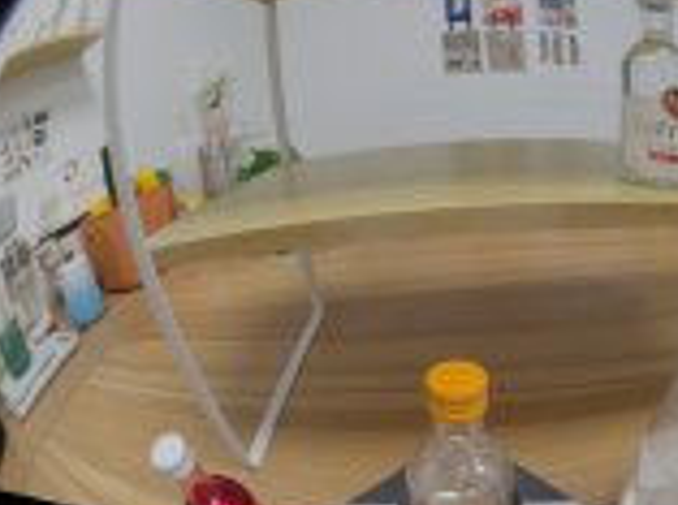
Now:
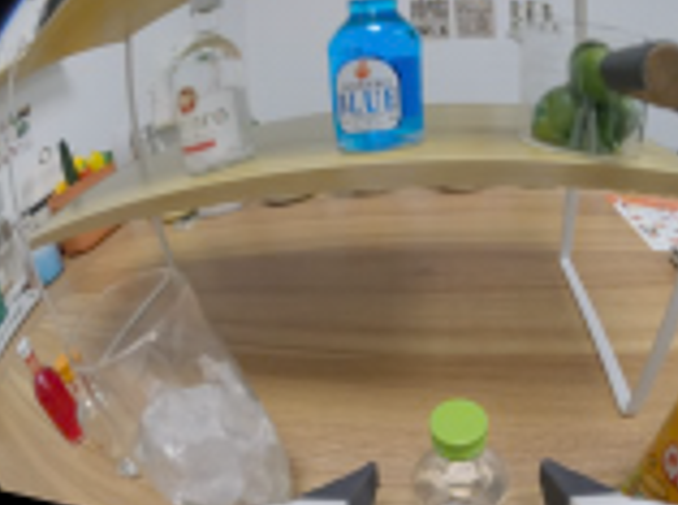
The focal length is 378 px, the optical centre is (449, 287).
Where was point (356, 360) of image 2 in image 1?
[650, 387]
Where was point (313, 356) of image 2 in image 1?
[608, 390]
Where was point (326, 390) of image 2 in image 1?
[647, 419]
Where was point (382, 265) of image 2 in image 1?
[593, 297]
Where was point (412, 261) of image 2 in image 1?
[616, 291]
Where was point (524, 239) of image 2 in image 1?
out of view
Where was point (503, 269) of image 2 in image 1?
out of view
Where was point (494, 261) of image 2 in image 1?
out of view
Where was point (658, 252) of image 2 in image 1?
out of view
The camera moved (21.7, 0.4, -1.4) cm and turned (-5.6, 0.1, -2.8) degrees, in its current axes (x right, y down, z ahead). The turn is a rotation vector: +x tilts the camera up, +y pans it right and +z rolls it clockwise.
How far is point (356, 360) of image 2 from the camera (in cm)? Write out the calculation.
Match in image 1: (650, 387)
Lens distortion: too large to triangulate
Depth ≈ 27.0 cm
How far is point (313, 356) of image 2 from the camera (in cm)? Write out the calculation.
Match in image 1: (608, 390)
Lens distortion: too large to triangulate
Depth ≈ 27.3 cm
